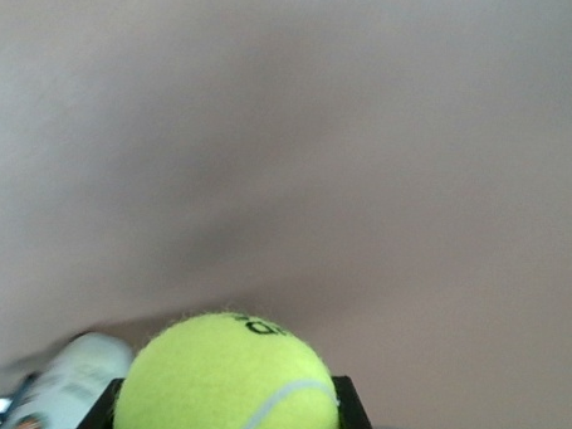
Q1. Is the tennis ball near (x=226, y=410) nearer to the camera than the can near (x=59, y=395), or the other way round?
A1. the tennis ball

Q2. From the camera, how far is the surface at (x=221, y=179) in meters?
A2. 0.363 metres

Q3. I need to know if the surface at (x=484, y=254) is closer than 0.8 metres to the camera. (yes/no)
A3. yes

